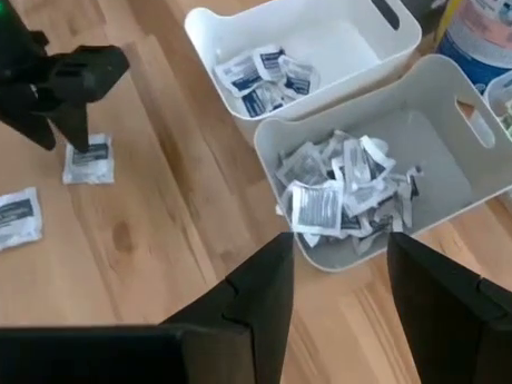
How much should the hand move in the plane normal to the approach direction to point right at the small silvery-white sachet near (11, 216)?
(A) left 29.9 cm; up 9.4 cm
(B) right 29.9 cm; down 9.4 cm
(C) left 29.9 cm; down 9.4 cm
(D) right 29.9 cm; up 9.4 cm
(C) left 29.9 cm; down 9.4 cm

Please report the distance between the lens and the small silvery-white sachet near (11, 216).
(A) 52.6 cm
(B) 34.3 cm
(B) 34.3 cm

